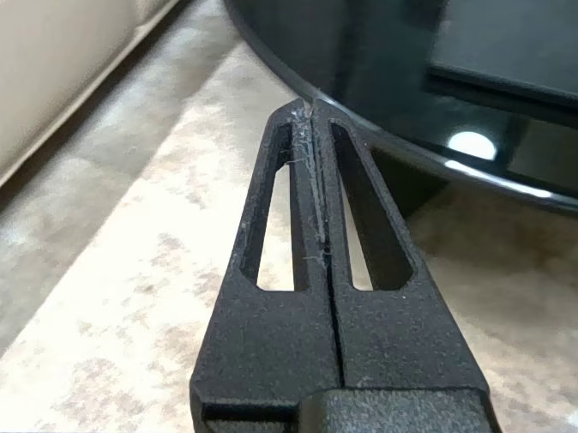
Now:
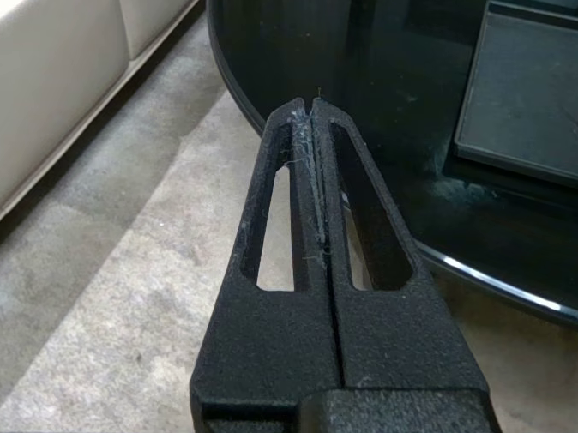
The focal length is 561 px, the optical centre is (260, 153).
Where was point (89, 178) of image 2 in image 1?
[101, 134]
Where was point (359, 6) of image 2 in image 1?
out of view
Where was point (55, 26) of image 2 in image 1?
out of view
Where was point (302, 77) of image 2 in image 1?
[298, 14]
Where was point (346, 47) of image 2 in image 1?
out of view
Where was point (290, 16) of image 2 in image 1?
out of view
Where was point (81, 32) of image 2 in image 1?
out of view
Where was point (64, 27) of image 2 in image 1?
out of view
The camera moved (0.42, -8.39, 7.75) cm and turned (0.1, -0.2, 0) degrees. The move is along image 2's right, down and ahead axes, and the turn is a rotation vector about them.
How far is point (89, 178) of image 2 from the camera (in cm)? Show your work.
In image 1: (101, 134)
Lens distortion: small
Corrected for the turn = (101, 134) rotated by (-0.1, 0.2, 0) degrees = (103, 135)
Shift in y = 135 − 178 = -43 px
Pixels from centre = 135 − 153 = -18 px
Depth = (focal length × move down − pixels from centre × move ahead) / shift = (561 × (-8.39) − (-18) × 7.75) / (-43) = (-4706.79 − (-139.5)) / (-43) = -4567.29 / (-43) = 106.2 cm
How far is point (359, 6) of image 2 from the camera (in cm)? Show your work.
In image 1: out of view, so can't triangulate
Depth by eye ≈ 66.8 cm
